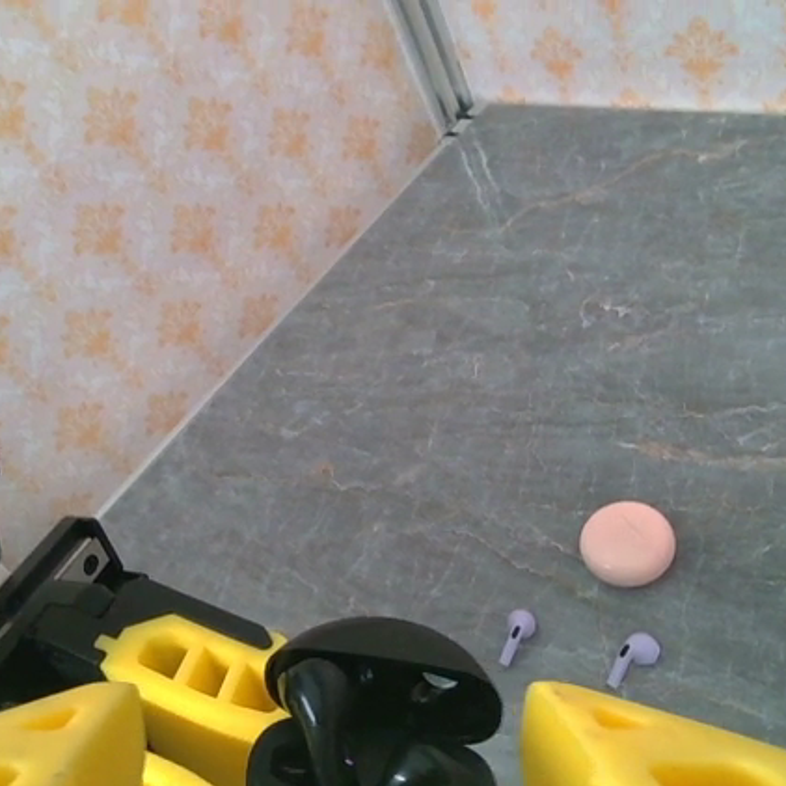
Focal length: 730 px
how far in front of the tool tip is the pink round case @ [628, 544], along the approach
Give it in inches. I'd say 10.3 inches.
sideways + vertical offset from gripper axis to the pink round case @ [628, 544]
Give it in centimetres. It's 16.2 centimetres right and 15.1 centimetres down in the gripper's frame.
